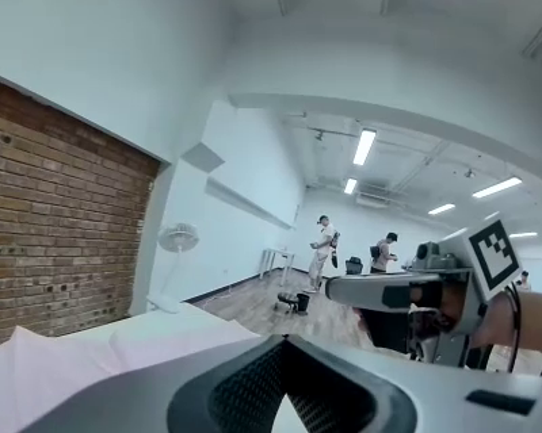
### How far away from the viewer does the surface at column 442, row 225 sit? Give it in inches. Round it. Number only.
191

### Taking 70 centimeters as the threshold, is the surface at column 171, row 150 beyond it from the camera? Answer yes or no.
Yes

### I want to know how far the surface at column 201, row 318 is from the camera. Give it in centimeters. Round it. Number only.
58

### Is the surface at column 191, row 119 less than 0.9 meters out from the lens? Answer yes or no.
No

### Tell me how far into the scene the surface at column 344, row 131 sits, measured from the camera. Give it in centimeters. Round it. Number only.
348

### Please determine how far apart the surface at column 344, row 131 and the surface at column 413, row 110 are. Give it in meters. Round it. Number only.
2.41

